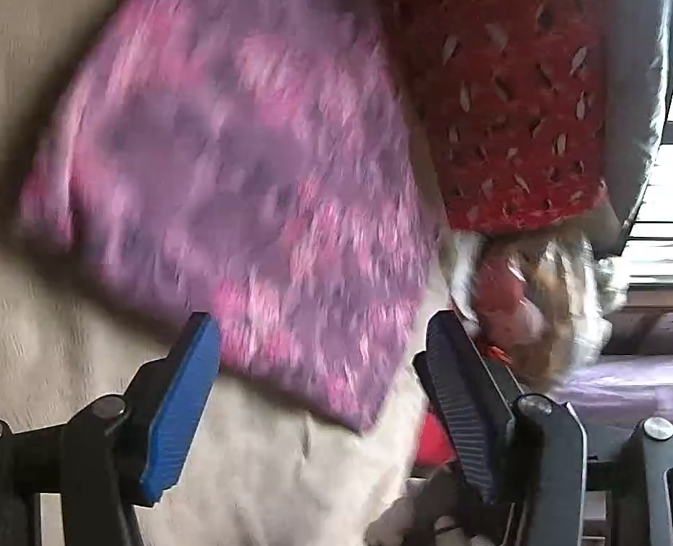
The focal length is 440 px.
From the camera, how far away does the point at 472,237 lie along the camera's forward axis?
1051 millimetres

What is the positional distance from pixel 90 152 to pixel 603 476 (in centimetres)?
15.7

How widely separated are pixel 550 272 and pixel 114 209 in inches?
43.66

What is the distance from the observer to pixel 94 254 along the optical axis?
0.126 meters

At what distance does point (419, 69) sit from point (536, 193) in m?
0.315

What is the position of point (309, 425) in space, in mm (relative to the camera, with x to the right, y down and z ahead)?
(-20, 120, 332)

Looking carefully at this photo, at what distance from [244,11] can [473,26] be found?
0.378m

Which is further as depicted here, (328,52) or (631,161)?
(631,161)

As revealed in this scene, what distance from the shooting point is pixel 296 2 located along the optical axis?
0.723ft

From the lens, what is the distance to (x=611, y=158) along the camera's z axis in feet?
1.837

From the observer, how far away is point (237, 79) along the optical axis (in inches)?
7.27

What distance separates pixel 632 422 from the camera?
1.627 meters

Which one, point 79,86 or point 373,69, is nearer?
point 79,86

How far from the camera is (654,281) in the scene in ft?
5.173

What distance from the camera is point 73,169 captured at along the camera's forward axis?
112 mm

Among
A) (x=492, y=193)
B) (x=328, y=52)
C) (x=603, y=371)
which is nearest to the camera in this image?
(x=328, y=52)

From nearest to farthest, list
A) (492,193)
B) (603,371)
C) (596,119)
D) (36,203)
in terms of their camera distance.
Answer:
(36,203), (596,119), (492,193), (603,371)

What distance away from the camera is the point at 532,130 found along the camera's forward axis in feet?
1.874

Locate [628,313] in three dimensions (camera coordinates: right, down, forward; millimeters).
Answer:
(1377, 242, 1761)

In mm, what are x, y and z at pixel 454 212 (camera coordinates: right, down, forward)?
(218, -109, 793)

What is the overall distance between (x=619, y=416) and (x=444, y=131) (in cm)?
178.8

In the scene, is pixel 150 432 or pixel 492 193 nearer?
pixel 150 432

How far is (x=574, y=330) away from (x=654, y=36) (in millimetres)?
902
